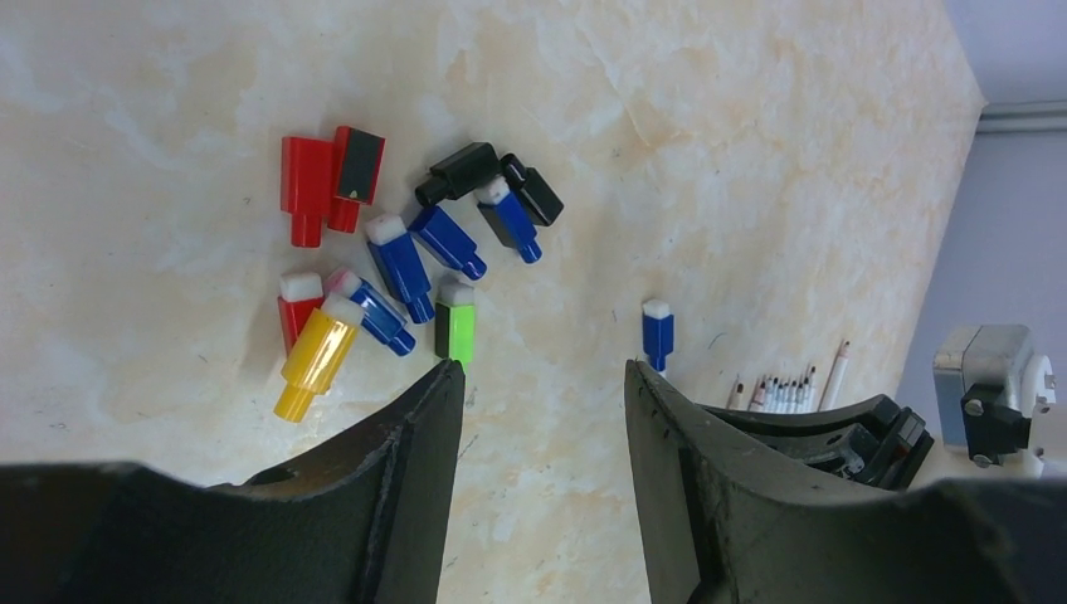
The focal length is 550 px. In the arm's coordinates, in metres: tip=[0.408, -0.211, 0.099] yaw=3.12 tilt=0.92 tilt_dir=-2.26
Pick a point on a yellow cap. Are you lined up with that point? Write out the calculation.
Yellow cap: at (313, 359)
Spot straight below the gripper: (419, 324)
Gap right in the image ≈ -0.042 m
Gap up in the image ≈ -0.002 m
Image right, in the arm's axes = (cos(yaw), sin(yaw)) = (cos(3.12), sin(3.12)) = (-1.000, 0.022)
Image up, in the arm's axes = (-sin(yaw), cos(yaw)) = (-0.022, -1.000)
Move = gap right × image right + gap up × image up = -0.042 × (-1.000, 0.022) + (-0.002) × (-0.022, -1.000) = (0.042, 0.001) m
Goal = tip + move = (0.408, -0.211) + (0.042, 0.001) = (0.450, -0.210) m
Length of the move = √(0.042² + 0.001²) = 0.042 m
Lined up (within 0.02 m)? 0.042 ≥ 0.02, so no
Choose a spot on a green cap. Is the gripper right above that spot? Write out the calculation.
Green cap: at (456, 331)
Spot straight below the gripper: (419, 324)
Gap right in the image ≈ 0.014 m
Gap up in the image ≈ -0.004 m
Image right, in the arm's axes = (cos(yaw), sin(yaw)) = (cos(3.12), sin(3.12)) = (-1.000, 0.022)
Image up, in the arm's axes = (-sin(yaw), cos(yaw)) = (-0.022, -1.000)
Move = gap right × image right + gap up × image up = 0.014 × (-1.000, 0.022) + (-0.004) × (-0.022, -1.000) = (-0.014, 0.004) m
Goal = tip + move = (0.408, -0.211) + (-0.014, 0.004) = (0.394, -0.207) m
Length of the move = √((-0.014)² + 0.004²) = 0.015 m
Lined up (within 0.02 m)? 0.015 < 0.02, so yes
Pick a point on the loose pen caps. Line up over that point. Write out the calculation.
Loose pen caps: at (404, 258)
Spot straight below the gripper: (419, 324)
Gap right in the image ≈ -0.006 m
Gap up in the image ≈ 0.026 m
Image right, in the arm's axes = (cos(yaw), sin(yaw)) = (cos(3.12), sin(3.12)) = (-1.000, 0.022)
Image up, in the arm's axes = (-sin(yaw), cos(yaw)) = (-0.022, -1.000)
Move = gap right × image right + gap up × image up = -0.006 × (-1.000, 0.022) + 0.026 × (-0.022, -1.000) = (0.005, -0.026) m
Goal = tip + move = (0.408, -0.211) + (0.005, -0.026) = (0.413, -0.237) m
Length of the move = √(0.005² + (-0.026)²) = 0.026 m
Lined up already (within 0.02 m)? 0.026 ≥ 0.02, so no
